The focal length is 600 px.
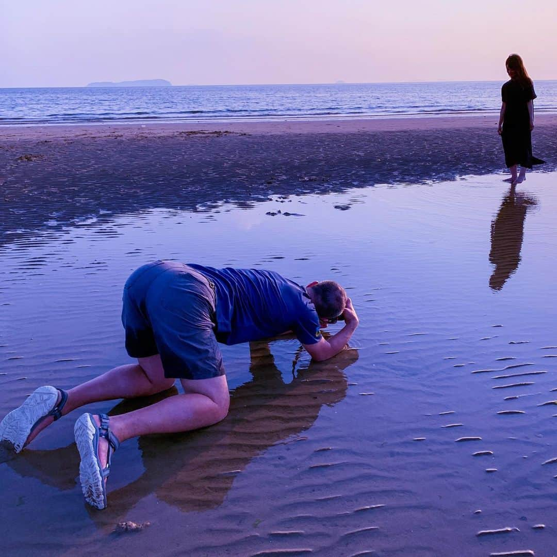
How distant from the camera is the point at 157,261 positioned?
11.2 ft

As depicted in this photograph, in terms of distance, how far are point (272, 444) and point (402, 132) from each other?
1748 centimetres

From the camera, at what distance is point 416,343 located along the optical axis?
13.9 feet

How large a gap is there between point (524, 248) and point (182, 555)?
17.4 ft

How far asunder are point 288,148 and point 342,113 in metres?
19.3

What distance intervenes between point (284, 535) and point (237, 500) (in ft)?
1.03

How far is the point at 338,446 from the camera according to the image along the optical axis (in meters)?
3.10

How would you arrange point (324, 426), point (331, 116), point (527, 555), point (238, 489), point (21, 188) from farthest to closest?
point (331, 116)
point (21, 188)
point (324, 426)
point (238, 489)
point (527, 555)

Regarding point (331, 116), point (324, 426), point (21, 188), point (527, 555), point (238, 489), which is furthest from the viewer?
point (331, 116)

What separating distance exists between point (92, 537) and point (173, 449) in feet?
2.34

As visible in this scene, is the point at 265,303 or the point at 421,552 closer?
the point at 421,552

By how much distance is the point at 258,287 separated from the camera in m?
3.63

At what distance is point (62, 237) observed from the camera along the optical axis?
7.10m

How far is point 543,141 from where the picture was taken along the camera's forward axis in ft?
54.6

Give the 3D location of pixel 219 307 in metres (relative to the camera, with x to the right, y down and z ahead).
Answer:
(-0.33, 0.17, 3.43)

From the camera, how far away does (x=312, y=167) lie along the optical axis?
12117mm

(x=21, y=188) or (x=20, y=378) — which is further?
(x=21, y=188)

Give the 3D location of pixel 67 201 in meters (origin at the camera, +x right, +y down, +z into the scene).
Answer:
(-3.15, -1.15, 9.05)

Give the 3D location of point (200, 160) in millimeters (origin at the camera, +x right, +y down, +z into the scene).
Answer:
(-1680, -2540, 13008)

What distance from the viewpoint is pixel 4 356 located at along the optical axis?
4129mm

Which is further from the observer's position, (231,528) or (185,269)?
(185,269)

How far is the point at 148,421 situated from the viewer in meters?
3.04

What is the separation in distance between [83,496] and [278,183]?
8.37 meters
